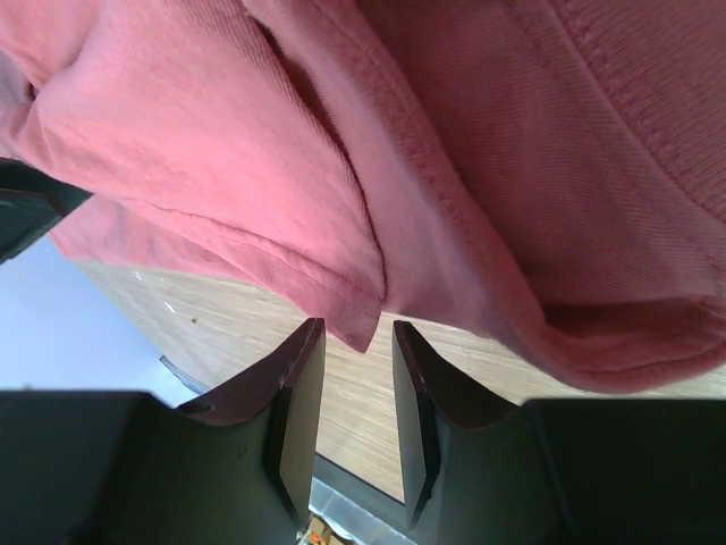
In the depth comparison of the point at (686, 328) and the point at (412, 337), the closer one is the point at (686, 328).
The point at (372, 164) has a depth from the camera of 0.102 meters.
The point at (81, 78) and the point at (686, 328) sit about 0.175 meters from each other.
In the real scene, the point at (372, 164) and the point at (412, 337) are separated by 0.048 meters, point to point.
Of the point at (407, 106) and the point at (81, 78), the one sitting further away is the point at (81, 78).
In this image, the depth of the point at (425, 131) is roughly 0.077 meters.
